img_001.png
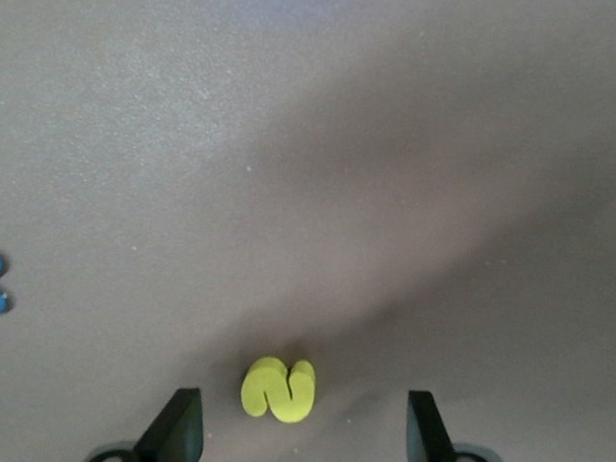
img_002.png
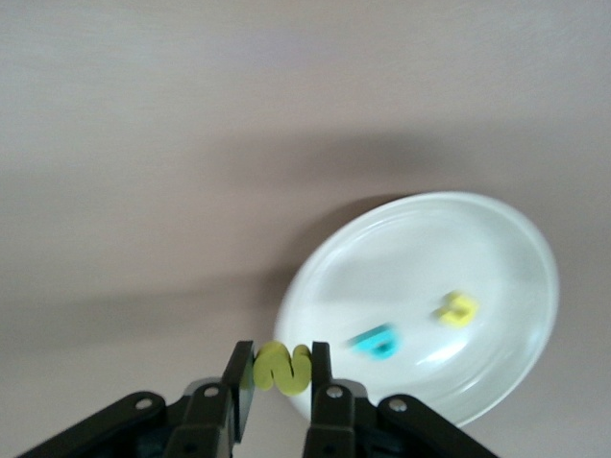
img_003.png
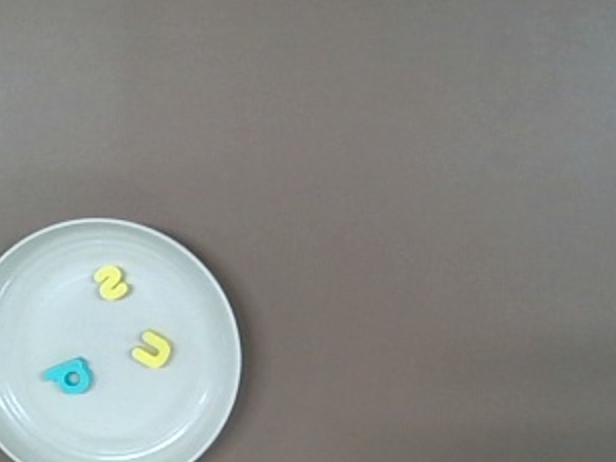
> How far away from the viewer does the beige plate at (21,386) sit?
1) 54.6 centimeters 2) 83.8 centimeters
1
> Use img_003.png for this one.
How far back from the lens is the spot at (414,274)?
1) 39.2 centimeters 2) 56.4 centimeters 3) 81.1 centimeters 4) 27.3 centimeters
2
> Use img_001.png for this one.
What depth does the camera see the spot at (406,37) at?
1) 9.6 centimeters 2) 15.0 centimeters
2
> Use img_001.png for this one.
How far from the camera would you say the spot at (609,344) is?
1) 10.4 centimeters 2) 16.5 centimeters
2
